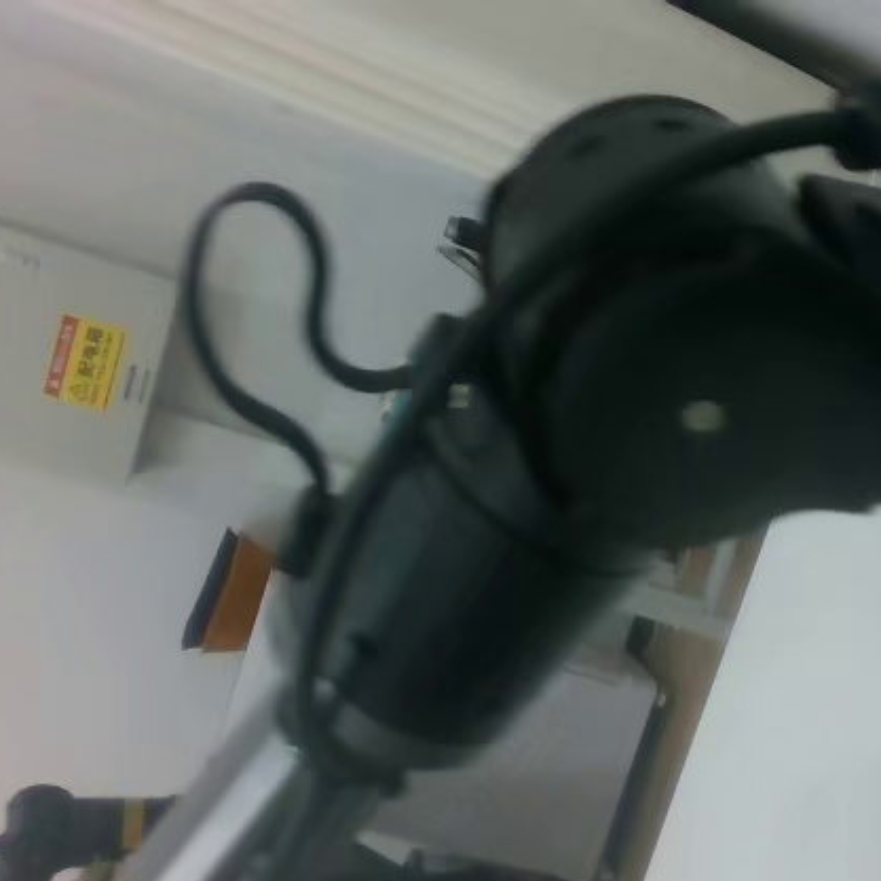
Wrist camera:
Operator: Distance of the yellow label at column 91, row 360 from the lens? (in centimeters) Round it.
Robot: The yellow label at column 91, row 360 sits about 293 centimeters away.
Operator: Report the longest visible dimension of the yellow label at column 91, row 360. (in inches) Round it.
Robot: It measures roughly 8 inches.
